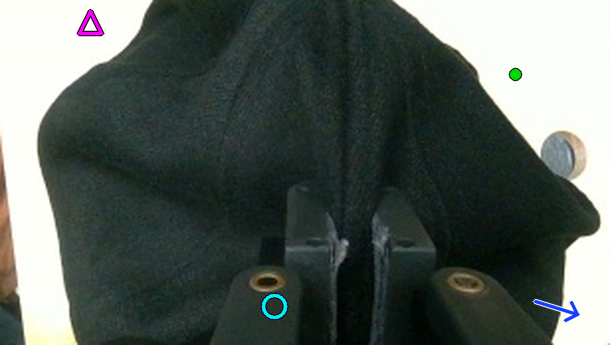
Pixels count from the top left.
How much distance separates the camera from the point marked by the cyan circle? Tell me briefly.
Roughly 6.8 cm from the viewpoint.

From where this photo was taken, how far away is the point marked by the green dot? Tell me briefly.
44.3 cm from the camera.

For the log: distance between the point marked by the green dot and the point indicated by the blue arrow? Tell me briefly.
approx 24.6 cm

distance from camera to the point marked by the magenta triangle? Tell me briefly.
Estimated at 39.4 cm.

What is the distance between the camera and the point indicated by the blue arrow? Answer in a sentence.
That's 41.9 cm.

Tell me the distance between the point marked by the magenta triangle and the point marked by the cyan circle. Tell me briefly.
Roughly 40.9 cm.

